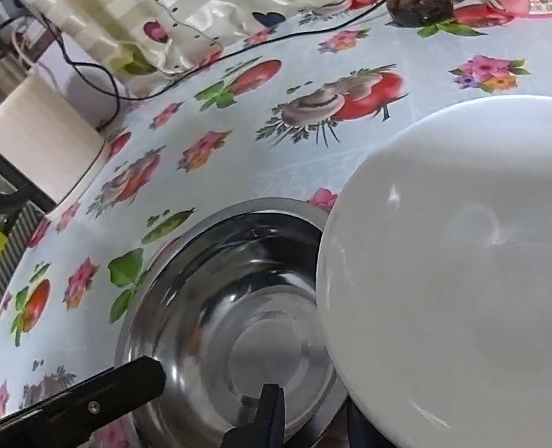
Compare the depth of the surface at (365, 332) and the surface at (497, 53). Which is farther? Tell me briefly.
The surface at (497, 53).

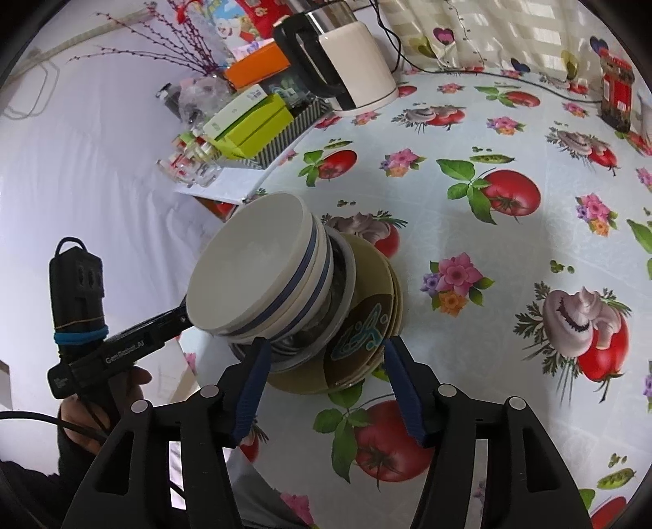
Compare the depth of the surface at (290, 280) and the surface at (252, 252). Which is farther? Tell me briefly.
The surface at (252, 252).

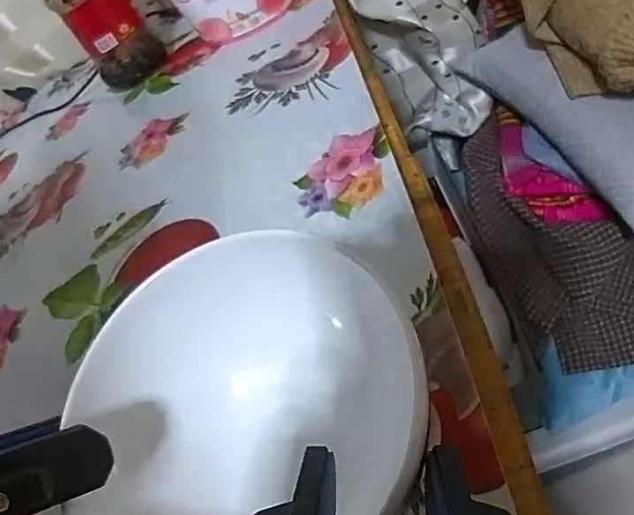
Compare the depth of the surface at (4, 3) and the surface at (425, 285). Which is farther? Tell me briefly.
The surface at (4, 3).

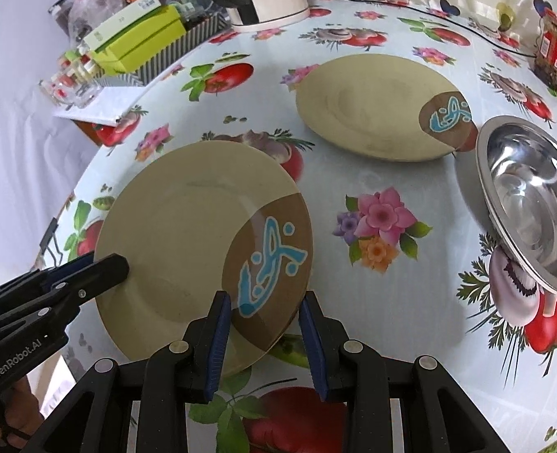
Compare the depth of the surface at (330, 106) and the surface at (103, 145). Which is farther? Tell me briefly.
The surface at (103, 145).

